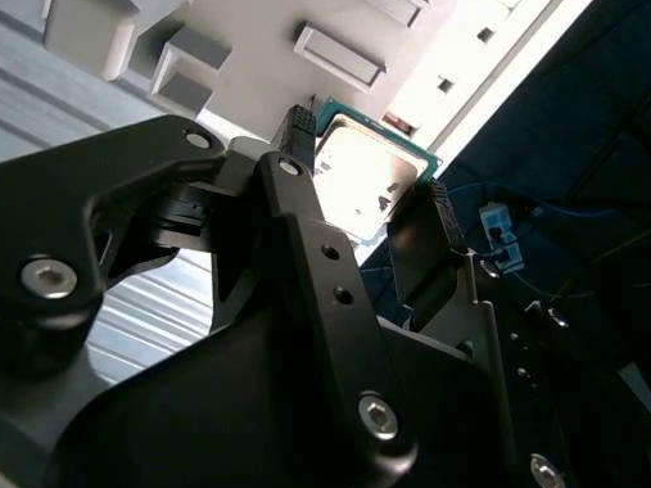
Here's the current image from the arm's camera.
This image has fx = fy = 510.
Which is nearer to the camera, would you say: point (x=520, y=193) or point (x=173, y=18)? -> point (x=173, y=18)
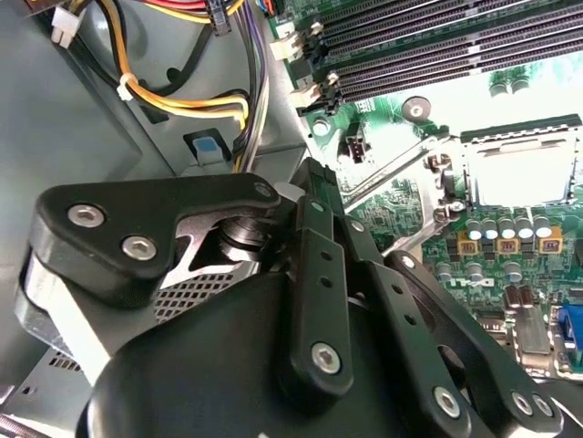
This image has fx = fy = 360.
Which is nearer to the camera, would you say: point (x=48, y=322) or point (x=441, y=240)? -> point (x=48, y=322)
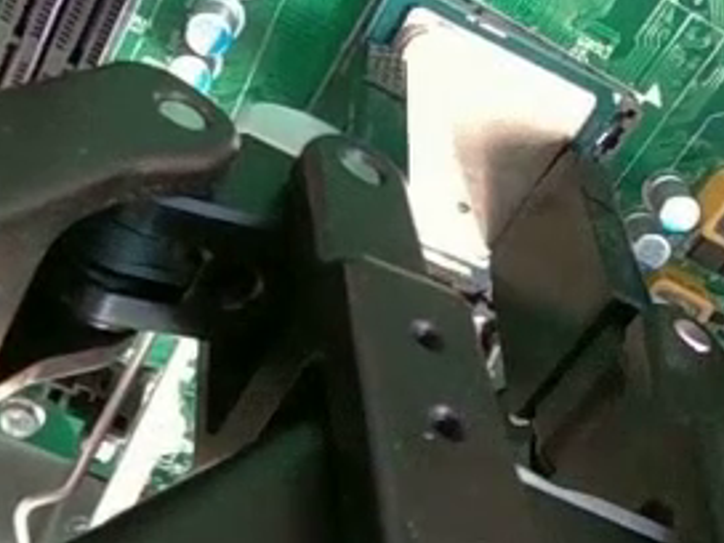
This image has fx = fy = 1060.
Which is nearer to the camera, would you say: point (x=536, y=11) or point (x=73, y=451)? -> point (x=536, y=11)
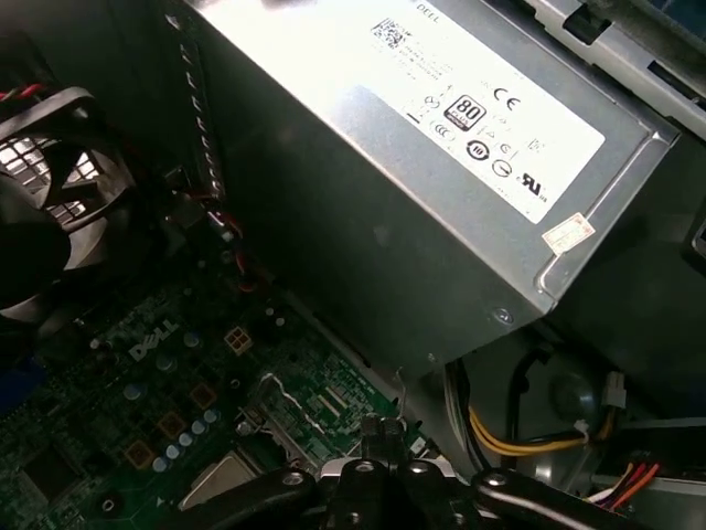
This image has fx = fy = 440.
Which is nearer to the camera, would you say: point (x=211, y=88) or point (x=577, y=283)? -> point (x=211, y=88)
